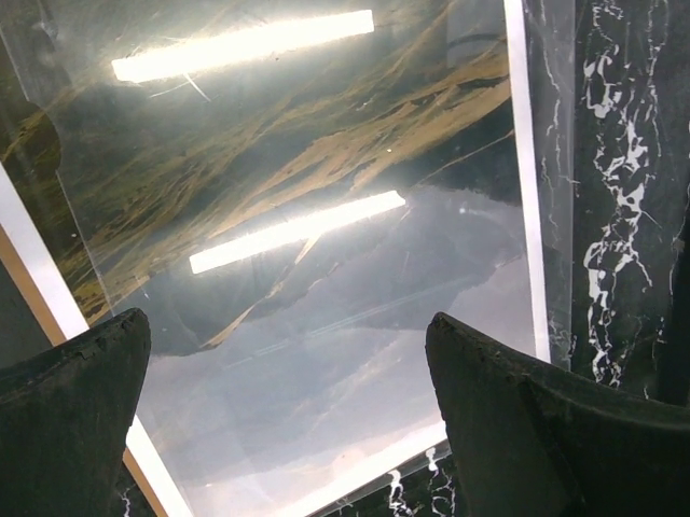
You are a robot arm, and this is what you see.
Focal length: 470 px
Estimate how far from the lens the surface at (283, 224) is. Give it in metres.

approximately 0.254 m

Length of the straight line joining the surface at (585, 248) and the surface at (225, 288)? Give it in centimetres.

approximately 27.5 cm

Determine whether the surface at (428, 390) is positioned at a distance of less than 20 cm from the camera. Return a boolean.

false

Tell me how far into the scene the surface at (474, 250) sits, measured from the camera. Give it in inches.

approximately 12.6 in

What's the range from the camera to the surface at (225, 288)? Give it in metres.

approximately 0.250 m

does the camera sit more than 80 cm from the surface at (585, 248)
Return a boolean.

false

